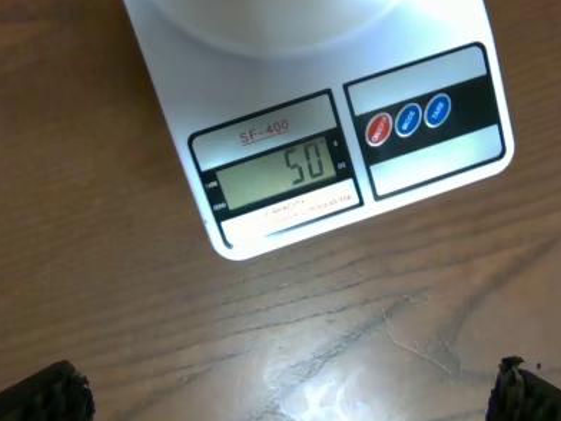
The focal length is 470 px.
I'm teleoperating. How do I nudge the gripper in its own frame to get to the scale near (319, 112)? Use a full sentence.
The arm brings its fingertips to the scale near (319, 112) by translating the gripper 12 mm right, 29 mm up and 139 mm forward.

